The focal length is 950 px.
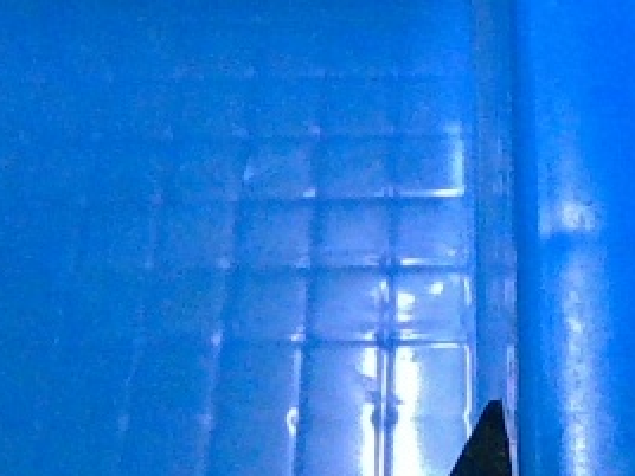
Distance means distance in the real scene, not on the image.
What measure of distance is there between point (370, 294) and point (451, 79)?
71mm

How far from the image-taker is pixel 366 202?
10.68 inches

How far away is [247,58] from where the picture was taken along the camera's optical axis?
29.5 centimetres

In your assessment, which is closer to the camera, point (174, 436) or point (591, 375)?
point (591, 375)

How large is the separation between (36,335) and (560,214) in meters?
0.20

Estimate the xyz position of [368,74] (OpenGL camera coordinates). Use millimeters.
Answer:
(16, 49, -287)

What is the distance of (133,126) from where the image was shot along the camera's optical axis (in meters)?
0.29

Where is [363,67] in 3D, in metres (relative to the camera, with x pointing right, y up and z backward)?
(0.014, 0.051, -0.288)

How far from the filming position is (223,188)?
0.28m

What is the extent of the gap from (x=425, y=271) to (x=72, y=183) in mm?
103

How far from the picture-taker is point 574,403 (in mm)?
80

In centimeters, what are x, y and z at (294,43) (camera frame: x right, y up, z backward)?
(-0.6, 5.9, -29.5)

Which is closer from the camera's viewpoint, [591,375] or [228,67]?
[591,375]

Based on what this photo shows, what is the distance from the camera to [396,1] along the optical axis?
295 mm

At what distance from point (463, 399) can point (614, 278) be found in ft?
0.53

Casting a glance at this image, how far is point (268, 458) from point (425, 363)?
0.04 m

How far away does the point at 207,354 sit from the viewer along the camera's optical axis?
10.16 inches

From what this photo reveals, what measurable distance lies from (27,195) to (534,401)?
22.8cm

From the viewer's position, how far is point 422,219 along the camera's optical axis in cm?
26.5

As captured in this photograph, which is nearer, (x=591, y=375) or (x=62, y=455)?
(x=591, y=375)

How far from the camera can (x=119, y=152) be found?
28.8cm
